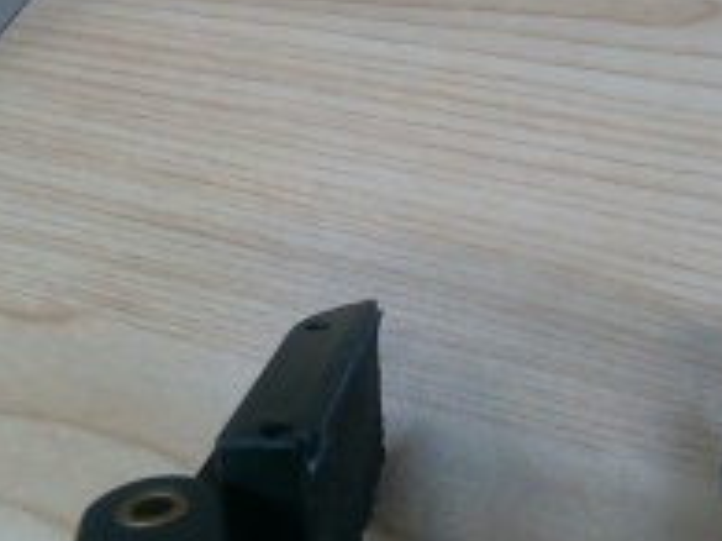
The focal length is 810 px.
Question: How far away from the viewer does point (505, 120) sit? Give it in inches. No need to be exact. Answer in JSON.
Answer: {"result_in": 6}

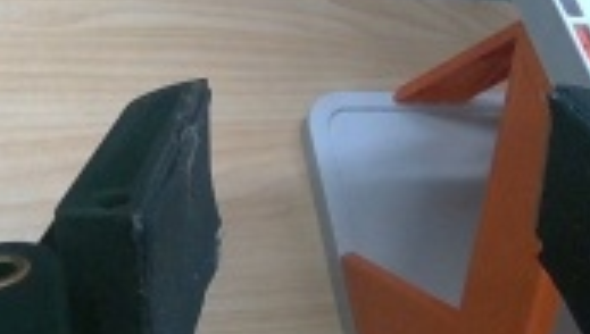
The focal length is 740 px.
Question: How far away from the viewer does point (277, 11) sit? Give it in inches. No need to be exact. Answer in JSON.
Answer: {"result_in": 15}

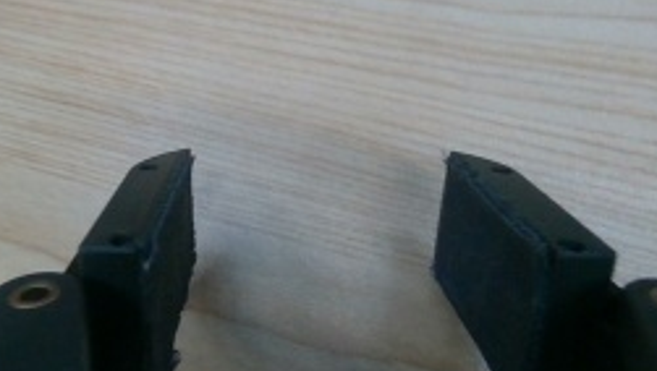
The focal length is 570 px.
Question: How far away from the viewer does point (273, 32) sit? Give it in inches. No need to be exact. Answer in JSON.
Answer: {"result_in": 6}

